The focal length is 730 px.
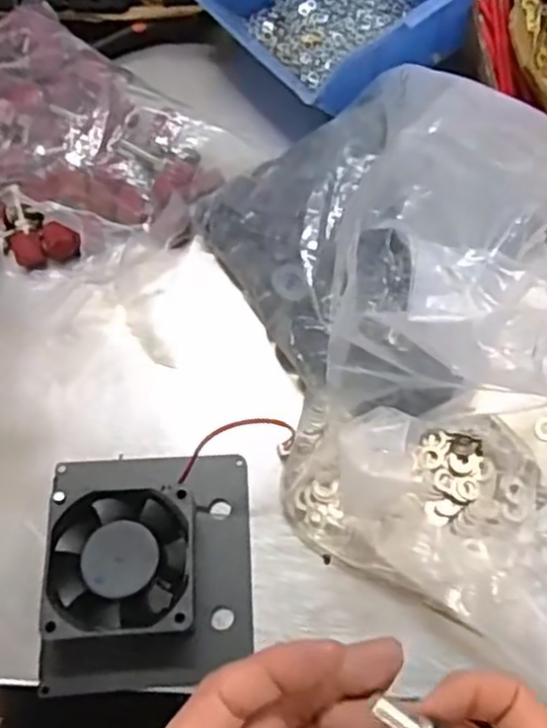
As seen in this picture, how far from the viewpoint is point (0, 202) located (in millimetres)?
395

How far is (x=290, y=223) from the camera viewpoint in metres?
0.356

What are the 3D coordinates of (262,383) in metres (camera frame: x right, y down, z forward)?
(-0.006, 0.010, 0.389)

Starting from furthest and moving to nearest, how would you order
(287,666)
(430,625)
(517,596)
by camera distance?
(430,625) > (517,596) > (287,666)

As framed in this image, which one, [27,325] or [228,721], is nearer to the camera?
[228,721]

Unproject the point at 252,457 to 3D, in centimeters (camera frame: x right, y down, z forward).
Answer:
(-1.0, 4.5, 35.7)

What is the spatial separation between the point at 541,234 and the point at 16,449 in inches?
10.68

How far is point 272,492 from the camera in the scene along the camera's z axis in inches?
13.83

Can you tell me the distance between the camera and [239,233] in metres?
0.375

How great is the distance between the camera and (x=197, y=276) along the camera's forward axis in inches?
15.86

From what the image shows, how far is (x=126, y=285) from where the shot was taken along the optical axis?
0.392m

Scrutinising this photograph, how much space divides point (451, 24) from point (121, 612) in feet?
1.181

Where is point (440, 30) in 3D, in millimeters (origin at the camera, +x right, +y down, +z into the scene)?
(97, -193, 410)

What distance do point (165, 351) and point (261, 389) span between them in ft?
0.179

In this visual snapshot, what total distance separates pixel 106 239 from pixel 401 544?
217 millimetres

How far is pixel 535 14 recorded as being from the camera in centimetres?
43.5

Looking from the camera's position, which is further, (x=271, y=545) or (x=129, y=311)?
(x=129, y=311)

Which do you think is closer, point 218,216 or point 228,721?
point 228,721

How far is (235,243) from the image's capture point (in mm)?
378

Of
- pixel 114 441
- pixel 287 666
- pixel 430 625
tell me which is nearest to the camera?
pixel 287 666

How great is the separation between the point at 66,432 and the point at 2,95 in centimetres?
19.7

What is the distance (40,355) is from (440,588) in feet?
0.750

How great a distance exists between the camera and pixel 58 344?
38.7 centimetres
